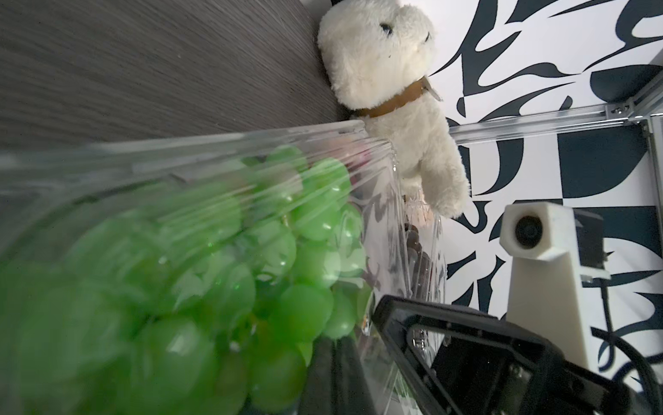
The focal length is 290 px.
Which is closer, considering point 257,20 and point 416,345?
point 416,345

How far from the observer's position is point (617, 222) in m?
0.560

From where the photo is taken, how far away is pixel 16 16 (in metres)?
0.089

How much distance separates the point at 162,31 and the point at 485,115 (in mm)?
652

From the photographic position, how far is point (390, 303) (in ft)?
0.452

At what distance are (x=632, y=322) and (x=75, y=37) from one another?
82.2 cm

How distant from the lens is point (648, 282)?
21.02 inches

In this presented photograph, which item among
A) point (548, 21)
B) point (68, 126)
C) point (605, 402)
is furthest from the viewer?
point (548, 21)

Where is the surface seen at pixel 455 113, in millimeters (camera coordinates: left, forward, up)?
(-265, 606, 189)

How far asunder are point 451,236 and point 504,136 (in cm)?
24.5

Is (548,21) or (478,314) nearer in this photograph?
(478,314)

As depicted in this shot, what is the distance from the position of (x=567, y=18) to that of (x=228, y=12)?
0.405 meters

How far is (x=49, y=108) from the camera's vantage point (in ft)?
0.317

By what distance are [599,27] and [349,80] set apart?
357mm

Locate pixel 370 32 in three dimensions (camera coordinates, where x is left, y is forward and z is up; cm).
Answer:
(-3.5, 25.1, 14.8)

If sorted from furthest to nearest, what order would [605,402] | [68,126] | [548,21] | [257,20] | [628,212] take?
1. [628,212]
2. [548,21]
3. [257,20]
4. [605,402]
5. [68,126]

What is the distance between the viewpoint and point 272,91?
0.209 m

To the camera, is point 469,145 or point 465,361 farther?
point 469,145

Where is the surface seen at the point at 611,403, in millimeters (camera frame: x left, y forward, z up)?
(-115, 123, -76)

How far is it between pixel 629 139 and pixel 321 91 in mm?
655

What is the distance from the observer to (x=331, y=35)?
259 millimetres

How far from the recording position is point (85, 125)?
106mm

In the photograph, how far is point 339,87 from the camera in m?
0.264
